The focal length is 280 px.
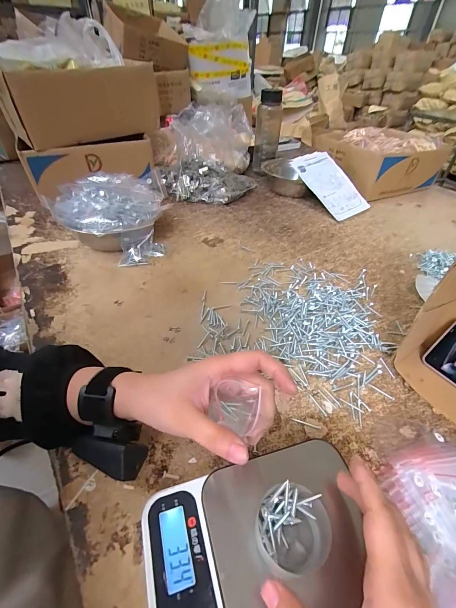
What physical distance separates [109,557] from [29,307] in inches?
14.95

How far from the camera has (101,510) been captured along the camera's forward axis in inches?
10.47

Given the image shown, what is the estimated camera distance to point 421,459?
0.984ft

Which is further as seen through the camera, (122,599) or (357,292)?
(357,292)

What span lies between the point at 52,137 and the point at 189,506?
105.8 cm

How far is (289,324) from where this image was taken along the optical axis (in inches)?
17.56

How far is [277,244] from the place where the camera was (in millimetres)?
652

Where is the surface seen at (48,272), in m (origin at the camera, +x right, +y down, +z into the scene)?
(-0.340, -0.060, 0.539)

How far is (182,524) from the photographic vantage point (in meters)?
0.246

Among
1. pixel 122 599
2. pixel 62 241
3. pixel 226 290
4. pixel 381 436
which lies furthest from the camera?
pixel 62 241

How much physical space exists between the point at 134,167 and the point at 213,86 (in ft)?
2.983

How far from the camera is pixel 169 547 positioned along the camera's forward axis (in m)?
0.235

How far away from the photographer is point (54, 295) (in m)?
0.487

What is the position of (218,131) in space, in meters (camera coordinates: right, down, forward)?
(-0.034, -0.648, 1.070)

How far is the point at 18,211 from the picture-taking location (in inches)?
28.50

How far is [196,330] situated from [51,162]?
60.6 centimetres

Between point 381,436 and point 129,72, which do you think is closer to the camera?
point 381,436

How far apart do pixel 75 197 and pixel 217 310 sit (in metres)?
0.381

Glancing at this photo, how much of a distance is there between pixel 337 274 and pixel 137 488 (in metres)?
0.488

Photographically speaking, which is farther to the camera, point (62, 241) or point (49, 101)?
point (49, 101)

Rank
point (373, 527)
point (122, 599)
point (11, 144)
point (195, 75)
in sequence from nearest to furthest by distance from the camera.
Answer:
point (373, 527) → point (122, 599) → point (11, 144) → point (195, 75)

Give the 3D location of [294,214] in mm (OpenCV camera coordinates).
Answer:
(182, -242, 773)

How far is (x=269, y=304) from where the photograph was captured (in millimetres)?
484
